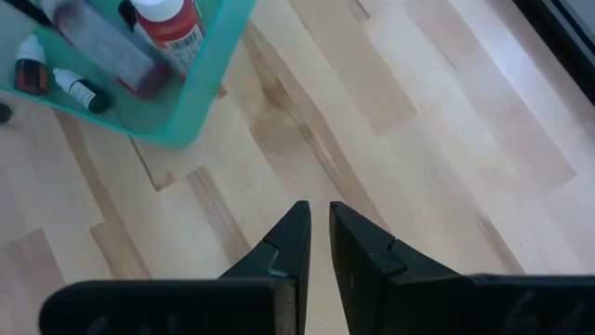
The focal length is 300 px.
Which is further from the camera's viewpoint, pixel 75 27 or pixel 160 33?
pixel 75 27

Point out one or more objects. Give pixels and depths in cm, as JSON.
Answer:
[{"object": "tray", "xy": [200, 93], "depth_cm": 22.2}]

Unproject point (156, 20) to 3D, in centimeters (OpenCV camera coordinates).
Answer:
(-7.9, -8.3, 16.9)

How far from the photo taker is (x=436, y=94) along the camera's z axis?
0.261m

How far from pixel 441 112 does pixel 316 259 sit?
16.1cm

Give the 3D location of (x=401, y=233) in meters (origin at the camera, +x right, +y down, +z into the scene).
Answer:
(0.083, 0.052, 0.239)

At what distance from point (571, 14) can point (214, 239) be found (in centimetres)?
35.8

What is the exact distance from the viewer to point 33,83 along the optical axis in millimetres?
233

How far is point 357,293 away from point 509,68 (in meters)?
0.282

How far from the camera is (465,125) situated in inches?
10.10

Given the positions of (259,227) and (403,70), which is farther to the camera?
(403,70)

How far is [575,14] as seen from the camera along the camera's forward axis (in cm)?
26.4

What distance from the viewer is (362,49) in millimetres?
266

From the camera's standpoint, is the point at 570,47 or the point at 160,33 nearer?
the point at 160,33

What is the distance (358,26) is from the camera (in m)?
0.270

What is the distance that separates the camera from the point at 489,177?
249mm

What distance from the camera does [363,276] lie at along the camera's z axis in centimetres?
7.7

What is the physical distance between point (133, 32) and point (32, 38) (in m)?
0.082
